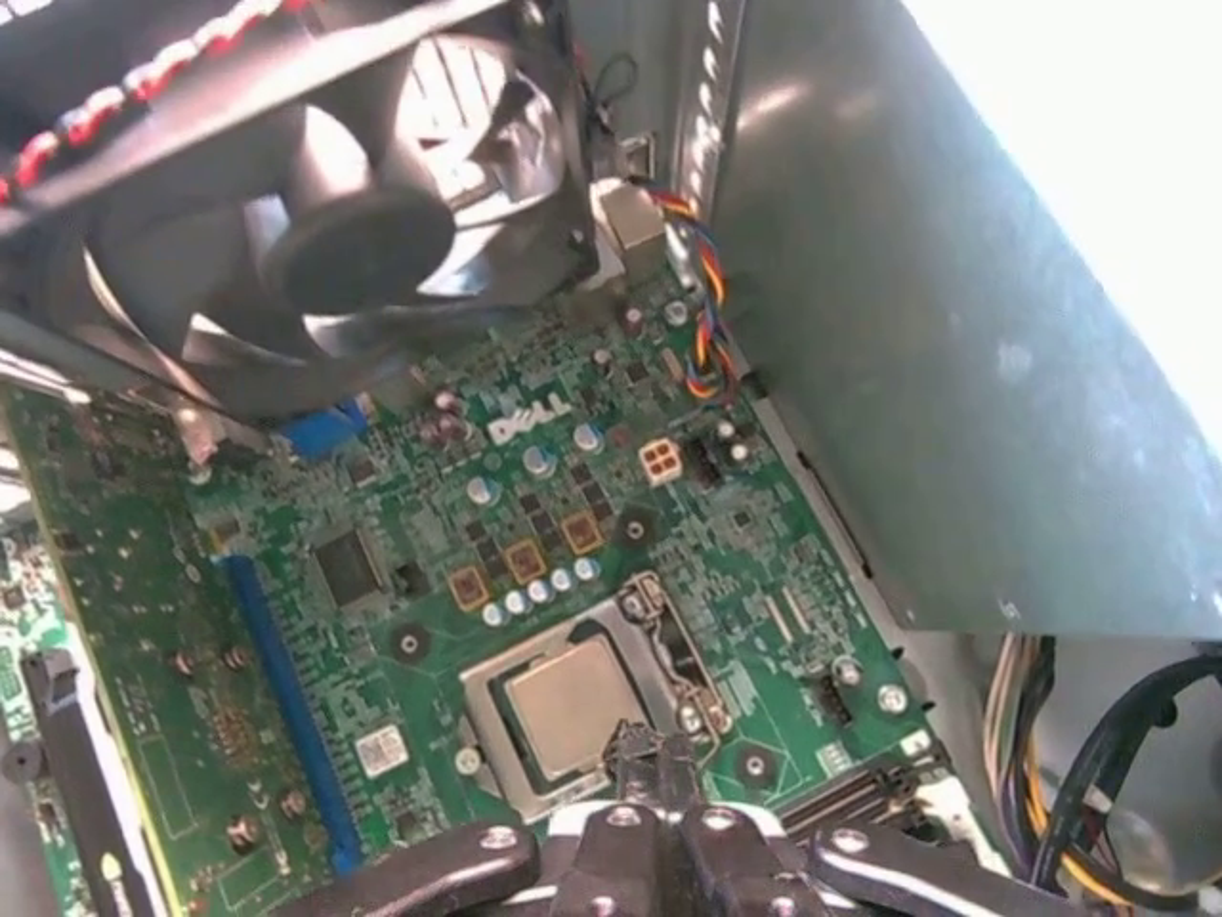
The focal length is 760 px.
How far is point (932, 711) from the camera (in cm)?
22.7
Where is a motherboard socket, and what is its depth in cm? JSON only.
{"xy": [501, 749], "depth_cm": 21.5}
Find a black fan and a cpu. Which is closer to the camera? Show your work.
Black fan: at (344, 213), depth ≈ 13.0 cm
Cpu: at (566, 703), depth ≈ 21.7 cm
Depths: 13.0 < 21.7
Closer: black fan
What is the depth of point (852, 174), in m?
0.136
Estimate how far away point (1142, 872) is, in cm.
21.4
